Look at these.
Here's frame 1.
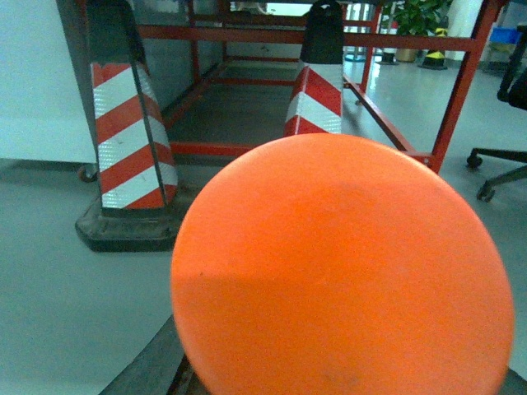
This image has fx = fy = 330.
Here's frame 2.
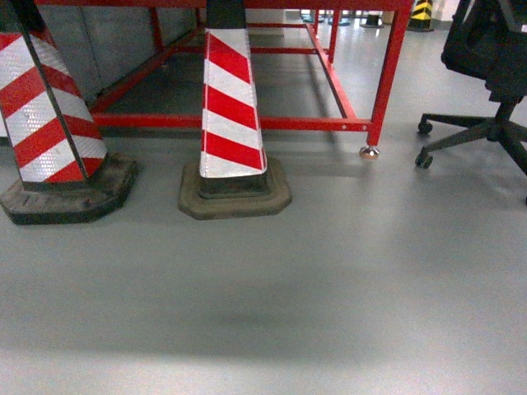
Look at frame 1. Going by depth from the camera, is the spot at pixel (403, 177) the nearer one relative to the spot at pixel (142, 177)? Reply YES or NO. YES
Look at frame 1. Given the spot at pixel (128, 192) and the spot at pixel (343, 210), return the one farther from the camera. spot at pixel (128, 192)
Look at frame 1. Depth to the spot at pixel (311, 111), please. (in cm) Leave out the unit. 91.0
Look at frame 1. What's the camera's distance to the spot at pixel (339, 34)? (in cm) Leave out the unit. 84.6
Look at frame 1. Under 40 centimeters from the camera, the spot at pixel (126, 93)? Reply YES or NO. NO
